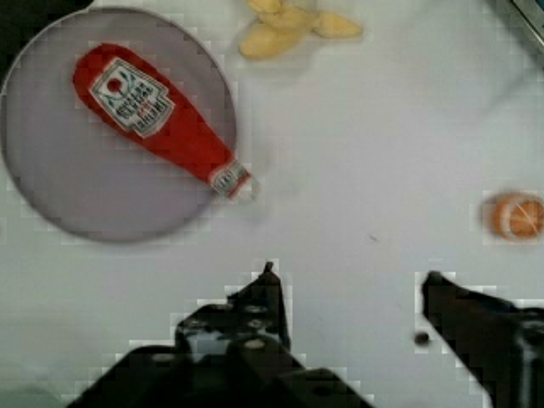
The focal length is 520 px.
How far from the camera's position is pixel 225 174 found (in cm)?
48.9

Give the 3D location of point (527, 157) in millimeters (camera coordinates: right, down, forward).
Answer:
(272, -50, 571)

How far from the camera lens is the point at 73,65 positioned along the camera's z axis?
1.620 ft

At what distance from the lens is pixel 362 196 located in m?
0.559

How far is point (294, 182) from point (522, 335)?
0.435 m

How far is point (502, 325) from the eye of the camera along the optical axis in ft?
0.431

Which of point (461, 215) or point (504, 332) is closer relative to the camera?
point (504, 332)

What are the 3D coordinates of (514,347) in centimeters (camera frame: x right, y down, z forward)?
(5.7, 3.4, 12.6)

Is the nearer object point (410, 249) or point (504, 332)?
point (504, 332)

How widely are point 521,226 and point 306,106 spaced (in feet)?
0.827

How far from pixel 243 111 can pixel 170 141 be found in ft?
0.327

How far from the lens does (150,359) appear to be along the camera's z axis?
0.102 m

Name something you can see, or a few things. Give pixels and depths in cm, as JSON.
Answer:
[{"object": "pale lilac plate", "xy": [70, 186], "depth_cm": 50.5}, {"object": "white table", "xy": [359, 170], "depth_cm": 55.9}, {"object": "ketchup", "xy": [157, 109], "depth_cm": 47.9}]

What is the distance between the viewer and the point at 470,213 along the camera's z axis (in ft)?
1.857

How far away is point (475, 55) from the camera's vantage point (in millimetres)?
565

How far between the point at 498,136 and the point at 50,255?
1.608 feet

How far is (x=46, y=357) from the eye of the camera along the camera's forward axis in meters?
0.536
